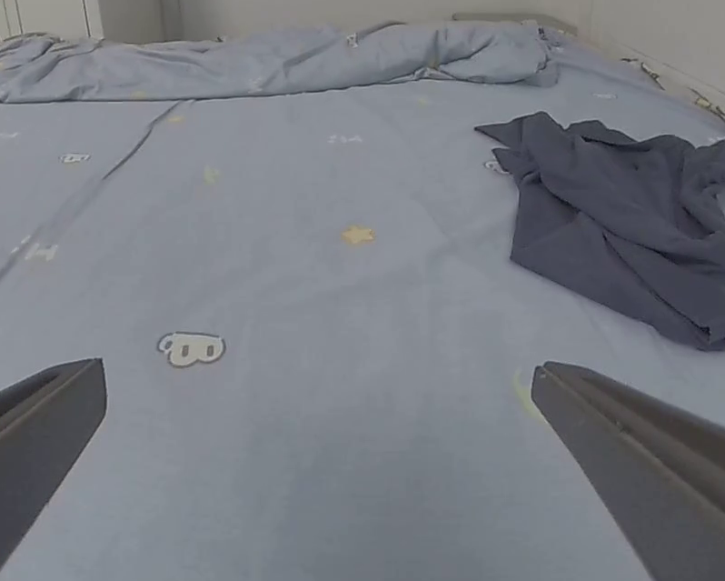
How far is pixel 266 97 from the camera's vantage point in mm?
808

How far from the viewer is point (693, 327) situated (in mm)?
338

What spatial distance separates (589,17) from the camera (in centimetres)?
114.7

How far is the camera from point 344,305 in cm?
38.8

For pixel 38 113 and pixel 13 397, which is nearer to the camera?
pixel 13 397

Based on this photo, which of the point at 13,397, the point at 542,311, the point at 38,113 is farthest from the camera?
the point at 38,113

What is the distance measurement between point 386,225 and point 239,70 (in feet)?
1.858

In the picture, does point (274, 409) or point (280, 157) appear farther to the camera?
point (280, 157)

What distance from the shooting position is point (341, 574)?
0.233m

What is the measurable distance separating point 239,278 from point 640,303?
33.5 cm

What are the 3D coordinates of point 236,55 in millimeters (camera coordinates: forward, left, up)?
(857, 258, 473)

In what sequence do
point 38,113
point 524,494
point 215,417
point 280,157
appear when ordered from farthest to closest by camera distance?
point 38,113 → point 280,157 → point 215,417 → point 524,494

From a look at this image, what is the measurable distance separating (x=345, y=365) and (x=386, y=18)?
1.697 metres

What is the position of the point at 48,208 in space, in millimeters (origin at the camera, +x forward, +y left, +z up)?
(484, 372, 78)

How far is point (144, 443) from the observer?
282mm

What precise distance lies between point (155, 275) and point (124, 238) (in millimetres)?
79

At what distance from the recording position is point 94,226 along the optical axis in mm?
461

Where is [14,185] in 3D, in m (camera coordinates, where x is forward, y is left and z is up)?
(0.523, 0.466, 0.114)

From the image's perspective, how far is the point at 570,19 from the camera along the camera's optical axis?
1485 mm

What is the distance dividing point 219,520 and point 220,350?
129 mm

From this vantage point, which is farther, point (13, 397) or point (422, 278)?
point (422, 278)

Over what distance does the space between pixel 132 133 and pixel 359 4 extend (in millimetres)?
1318

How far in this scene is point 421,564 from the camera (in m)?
0.238
